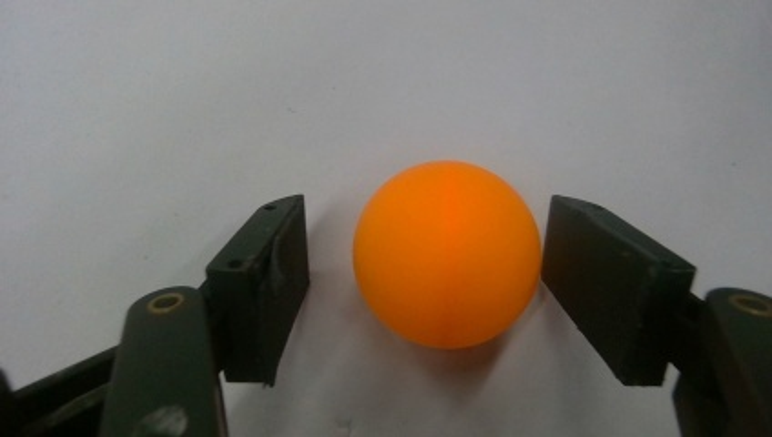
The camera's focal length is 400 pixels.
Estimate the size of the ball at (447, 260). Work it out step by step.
True size ≈ 3.8 cm
Opposite edges: (447, 161), (447, 348)
Size in the image = 348 - 161 = 187 px
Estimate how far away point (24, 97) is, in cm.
12.5
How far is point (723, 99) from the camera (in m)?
0.131
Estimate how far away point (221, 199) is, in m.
0.112
